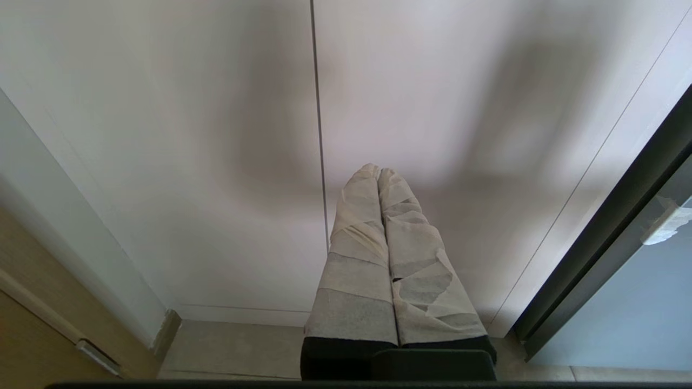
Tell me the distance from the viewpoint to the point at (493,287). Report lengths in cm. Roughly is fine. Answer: 84
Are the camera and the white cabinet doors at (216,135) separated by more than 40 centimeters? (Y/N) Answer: Y
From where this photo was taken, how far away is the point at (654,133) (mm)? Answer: 539
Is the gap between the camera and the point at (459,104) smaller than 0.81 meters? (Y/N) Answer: Y
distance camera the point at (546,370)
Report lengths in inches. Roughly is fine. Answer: 37
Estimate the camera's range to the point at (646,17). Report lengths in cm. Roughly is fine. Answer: 43
